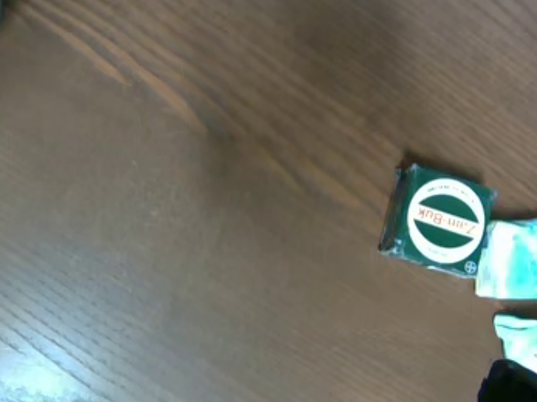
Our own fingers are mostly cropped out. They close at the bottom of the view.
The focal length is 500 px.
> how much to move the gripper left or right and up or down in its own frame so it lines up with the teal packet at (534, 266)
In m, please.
0.20 to the right / 0.11 down
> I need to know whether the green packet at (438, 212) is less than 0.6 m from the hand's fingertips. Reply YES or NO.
YES
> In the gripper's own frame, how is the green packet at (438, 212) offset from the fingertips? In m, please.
0.13 to the right / 0.07 down / 0.23 forward
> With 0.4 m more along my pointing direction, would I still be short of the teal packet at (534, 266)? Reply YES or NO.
NO
